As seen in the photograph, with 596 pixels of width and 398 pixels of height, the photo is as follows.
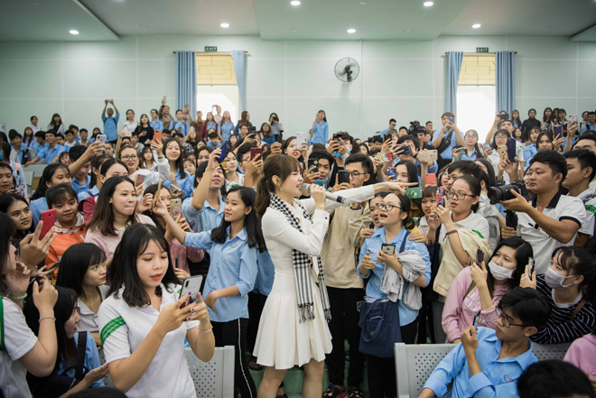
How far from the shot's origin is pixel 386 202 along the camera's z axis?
2.65 meters

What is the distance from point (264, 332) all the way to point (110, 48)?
40.5 ft

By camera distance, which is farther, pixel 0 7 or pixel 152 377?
pixel 0 7

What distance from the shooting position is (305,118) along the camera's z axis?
12.4 meters

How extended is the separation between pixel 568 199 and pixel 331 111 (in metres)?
10.2

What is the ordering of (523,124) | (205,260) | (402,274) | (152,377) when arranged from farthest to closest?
(523,124), (205,260), (402,274), (152,377)

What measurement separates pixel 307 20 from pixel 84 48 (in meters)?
6.49

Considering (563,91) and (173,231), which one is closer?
(173,231)

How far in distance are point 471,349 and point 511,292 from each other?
0.29 meters

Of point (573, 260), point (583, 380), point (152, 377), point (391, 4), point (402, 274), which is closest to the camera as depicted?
point (583, 380)

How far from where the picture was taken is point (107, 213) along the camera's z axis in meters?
2.58

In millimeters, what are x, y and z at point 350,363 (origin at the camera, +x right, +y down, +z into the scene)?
(343, 1067, 2861)

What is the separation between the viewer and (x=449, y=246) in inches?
105

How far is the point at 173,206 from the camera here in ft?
9.48

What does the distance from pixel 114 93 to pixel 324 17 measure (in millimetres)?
6300

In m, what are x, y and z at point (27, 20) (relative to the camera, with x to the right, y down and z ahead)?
(-6.46, -4.27, 10.53)

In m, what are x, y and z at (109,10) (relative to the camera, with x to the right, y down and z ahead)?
(-4.38, -4.39, 10.24)

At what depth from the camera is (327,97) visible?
12398 mm

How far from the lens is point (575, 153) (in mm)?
2781

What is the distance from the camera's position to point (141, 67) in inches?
487

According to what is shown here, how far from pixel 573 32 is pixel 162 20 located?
36.8ft

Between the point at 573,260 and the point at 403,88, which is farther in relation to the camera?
the point at 403,88

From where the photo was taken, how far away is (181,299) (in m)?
1.47
